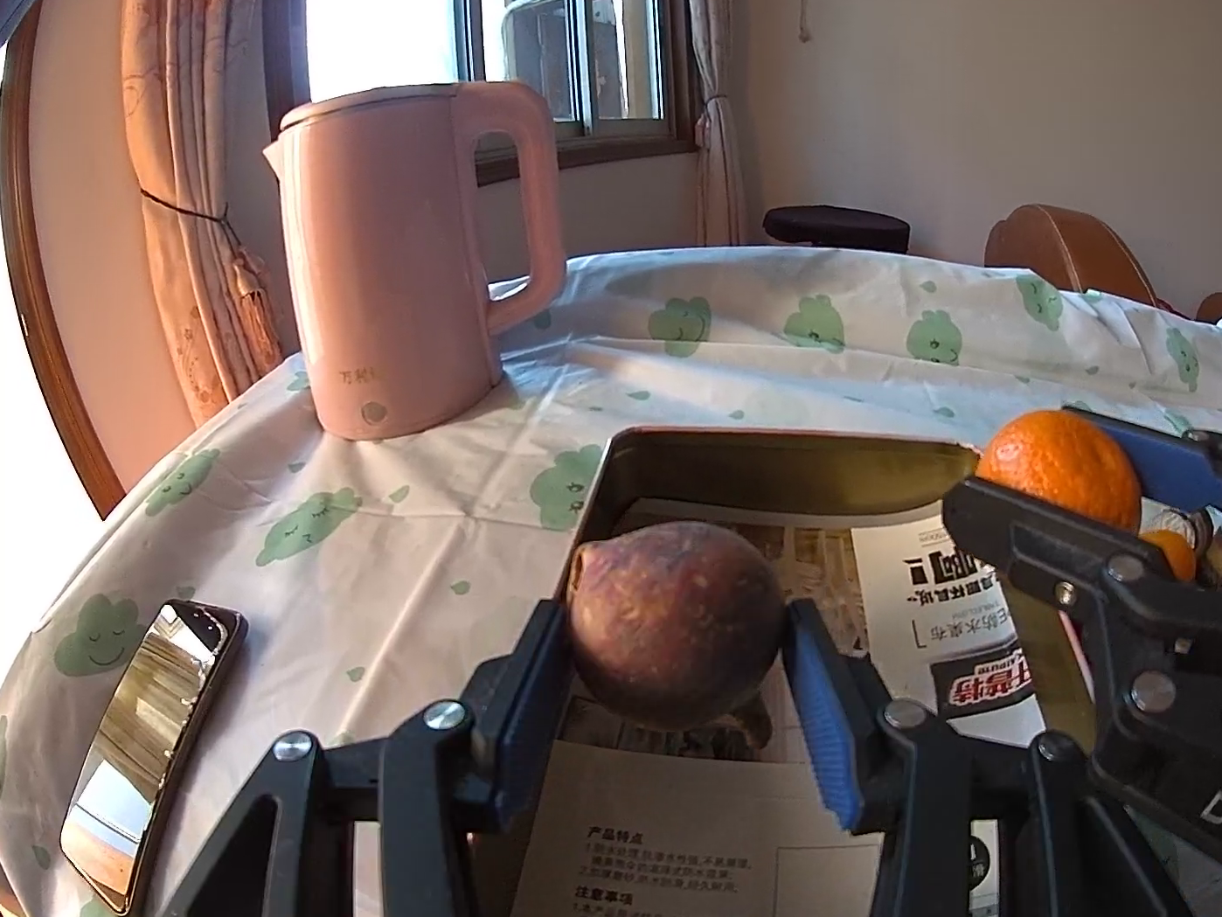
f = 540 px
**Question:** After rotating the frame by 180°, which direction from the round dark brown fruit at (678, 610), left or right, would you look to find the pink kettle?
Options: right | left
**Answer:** right

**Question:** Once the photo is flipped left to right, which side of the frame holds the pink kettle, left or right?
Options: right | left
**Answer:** right

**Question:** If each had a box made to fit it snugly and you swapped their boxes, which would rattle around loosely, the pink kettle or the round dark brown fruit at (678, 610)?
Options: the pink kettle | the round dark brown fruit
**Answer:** the round dark brown fruit

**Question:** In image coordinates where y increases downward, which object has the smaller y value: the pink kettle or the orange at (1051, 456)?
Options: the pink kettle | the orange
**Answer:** the pink kettle

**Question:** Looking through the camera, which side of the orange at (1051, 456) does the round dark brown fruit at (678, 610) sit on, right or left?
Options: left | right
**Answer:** left

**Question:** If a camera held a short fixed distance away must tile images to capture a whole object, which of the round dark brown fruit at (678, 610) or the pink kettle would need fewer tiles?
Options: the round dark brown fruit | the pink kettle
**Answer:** the round dark brown fruit

